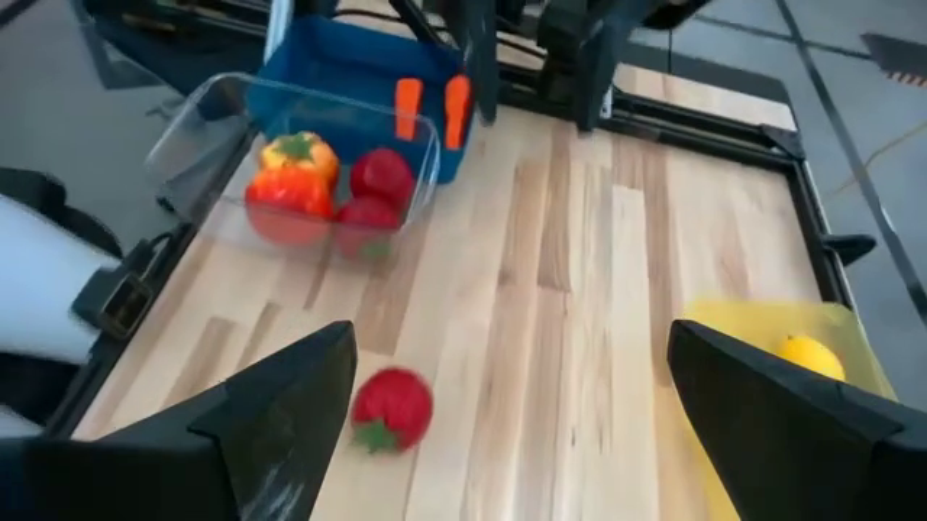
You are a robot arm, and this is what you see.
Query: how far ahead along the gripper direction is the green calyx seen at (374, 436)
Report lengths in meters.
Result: 0.197 meters.
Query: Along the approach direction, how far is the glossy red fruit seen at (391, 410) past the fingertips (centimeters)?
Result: 20.4 centimeters.
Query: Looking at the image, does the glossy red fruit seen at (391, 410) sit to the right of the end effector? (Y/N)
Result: N.
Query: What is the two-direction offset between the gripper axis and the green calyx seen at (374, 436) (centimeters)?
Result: Left 8.6 centimeters, down 19.6 centimeters.
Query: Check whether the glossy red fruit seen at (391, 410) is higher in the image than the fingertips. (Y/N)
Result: N.
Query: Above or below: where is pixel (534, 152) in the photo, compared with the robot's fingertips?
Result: Above.
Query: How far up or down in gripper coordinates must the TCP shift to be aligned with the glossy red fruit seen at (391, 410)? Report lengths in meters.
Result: Down 0.178 meters.
